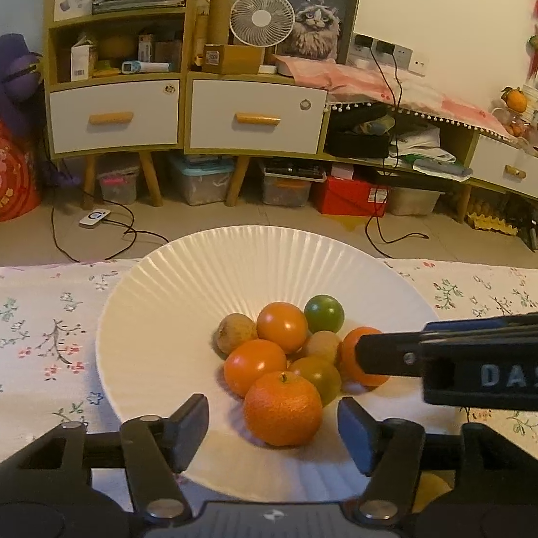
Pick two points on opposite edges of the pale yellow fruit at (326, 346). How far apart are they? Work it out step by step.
True size ≈ 1.9 cm
Endpoints: (307, 340), (338, 350)
Size in pixels = √((338 − 307)² + (350 − 340)²) = 33 px
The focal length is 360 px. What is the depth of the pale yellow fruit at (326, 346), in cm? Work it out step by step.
Depth = focal length × true size / size in pixels = 360 × 1.9 / 33 = 20.7 cm
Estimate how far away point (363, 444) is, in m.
0.101
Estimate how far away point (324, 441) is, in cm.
17.0
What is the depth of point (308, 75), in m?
0.800
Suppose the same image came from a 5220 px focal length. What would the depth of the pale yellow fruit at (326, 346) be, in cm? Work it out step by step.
Depth = focal length × true size / size in pixels = 5220 × 1.9 / 33 = 300.5 cm
